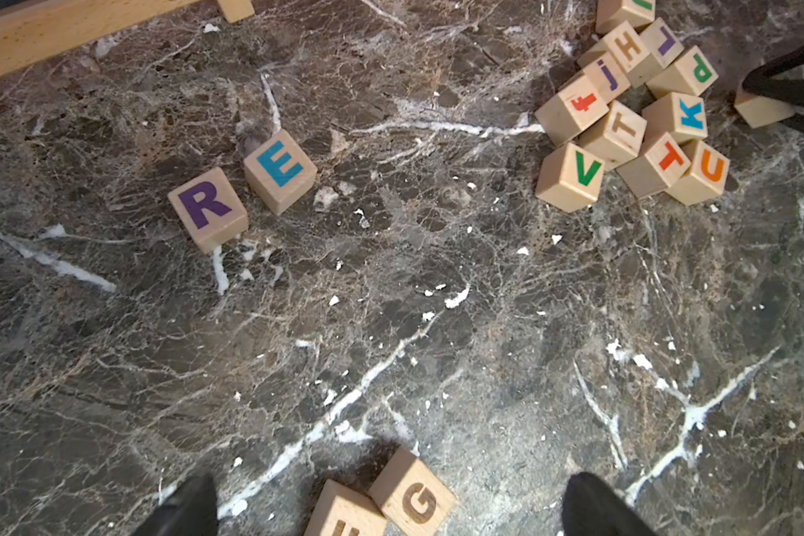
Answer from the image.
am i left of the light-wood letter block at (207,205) No
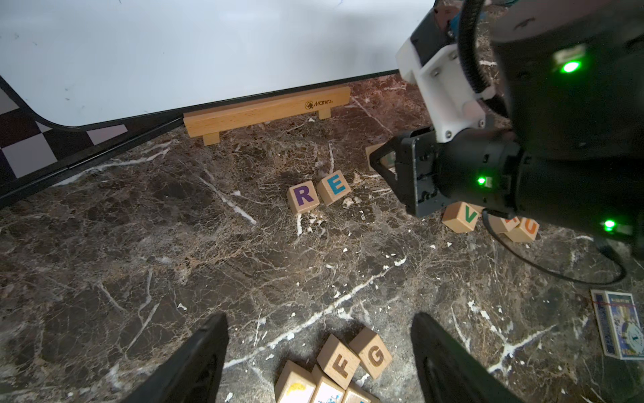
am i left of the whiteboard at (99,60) No
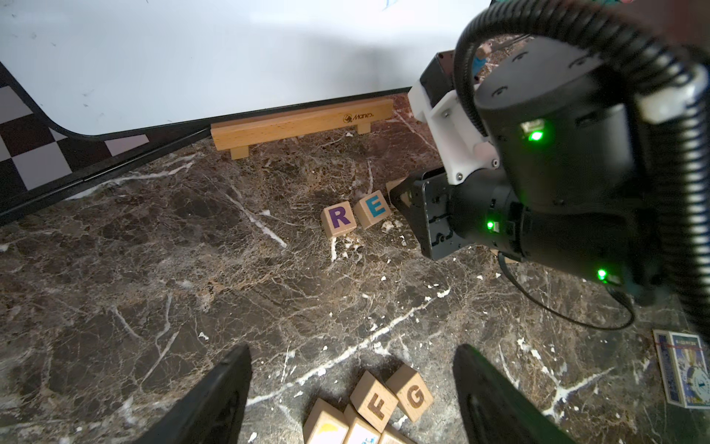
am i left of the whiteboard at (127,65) No
